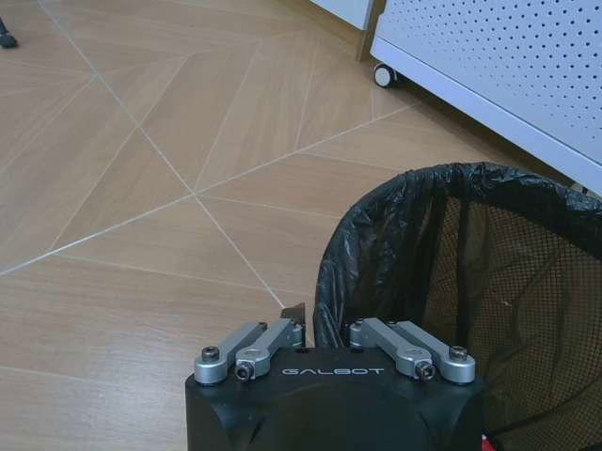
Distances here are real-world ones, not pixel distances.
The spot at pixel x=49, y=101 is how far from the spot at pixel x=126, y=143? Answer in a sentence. Going straight from the spot at pixel x=126, y=143 to the spot at pixel x=49, y=101 covers 20.2 cm.
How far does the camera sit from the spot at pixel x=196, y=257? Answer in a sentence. Along the camera's viewing axis, the spot at pixel x=196, y=257 is 48.5 cm out.
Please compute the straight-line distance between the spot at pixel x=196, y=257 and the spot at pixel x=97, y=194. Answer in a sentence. Between the spot at pixel x=196, y=257 and the spot at pixel x=97, y=194, the distance is 19.3 cm.
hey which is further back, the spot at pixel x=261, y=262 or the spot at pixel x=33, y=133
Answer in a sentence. Of the pair the spot at pixel x=261, y=262 and the spot at pixel x=33, y=133, the one farther out is the spot at pixel x=33, y=133.
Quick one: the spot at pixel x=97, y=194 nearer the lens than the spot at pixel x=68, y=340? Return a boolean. False
